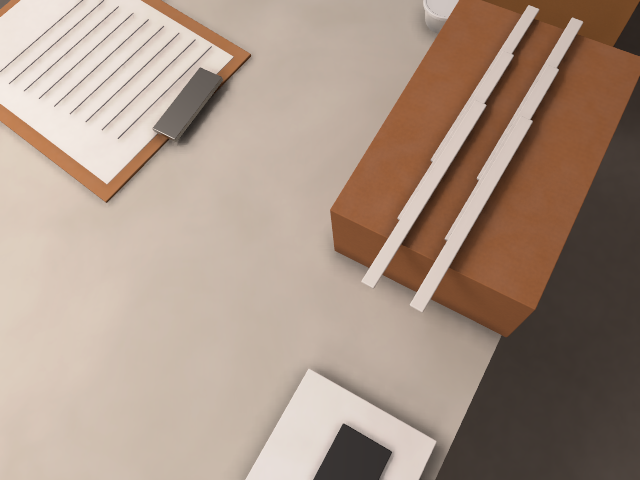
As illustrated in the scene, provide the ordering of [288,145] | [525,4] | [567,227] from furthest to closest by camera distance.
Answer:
[525,4], [288,145], [567,227]

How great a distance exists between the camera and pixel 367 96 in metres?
1.23

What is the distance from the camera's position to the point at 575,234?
1901 mm

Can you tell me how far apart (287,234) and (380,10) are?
59.5 cm

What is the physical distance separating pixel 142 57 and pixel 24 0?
371 mm

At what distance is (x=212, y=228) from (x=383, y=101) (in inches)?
17.81

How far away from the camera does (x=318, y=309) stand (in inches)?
41.38

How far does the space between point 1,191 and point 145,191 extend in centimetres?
30.9

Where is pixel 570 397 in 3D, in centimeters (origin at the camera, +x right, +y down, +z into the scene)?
(74.7, 47.0, 170.2)

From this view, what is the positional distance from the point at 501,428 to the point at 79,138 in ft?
4.53

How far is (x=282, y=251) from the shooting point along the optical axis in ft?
3.61

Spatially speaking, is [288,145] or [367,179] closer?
[367,179]

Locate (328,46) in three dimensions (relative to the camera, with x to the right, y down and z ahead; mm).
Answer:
(19, -437, 1288)

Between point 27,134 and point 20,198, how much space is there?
152mm

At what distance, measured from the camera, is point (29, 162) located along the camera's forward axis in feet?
4.00

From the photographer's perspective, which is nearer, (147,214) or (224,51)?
(147,214)

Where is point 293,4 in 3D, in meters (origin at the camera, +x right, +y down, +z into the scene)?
(-0.062, -0.555, 1.344)

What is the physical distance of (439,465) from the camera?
935 mm

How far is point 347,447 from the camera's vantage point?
36.04 inches

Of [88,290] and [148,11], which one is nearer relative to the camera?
[88,290]

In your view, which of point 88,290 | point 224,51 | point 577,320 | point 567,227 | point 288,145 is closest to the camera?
point 567,227

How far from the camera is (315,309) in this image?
105.1cm

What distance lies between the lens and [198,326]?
3.455ft
